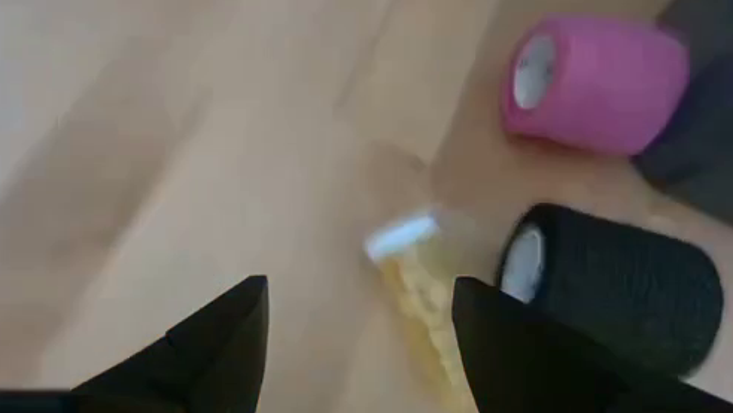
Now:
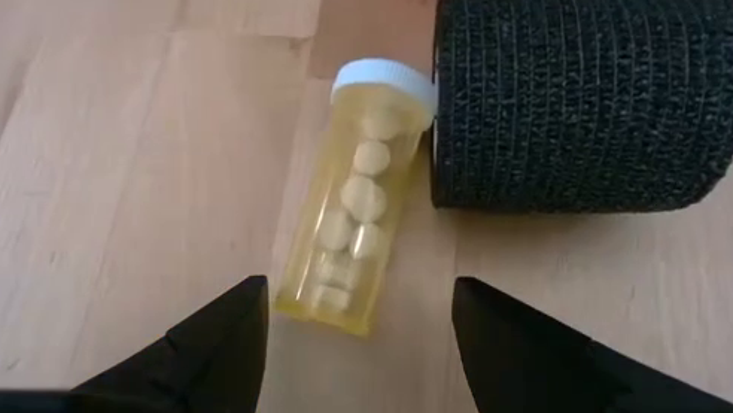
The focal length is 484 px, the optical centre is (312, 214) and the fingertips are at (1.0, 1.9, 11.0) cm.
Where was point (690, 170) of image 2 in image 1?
[681, 350]
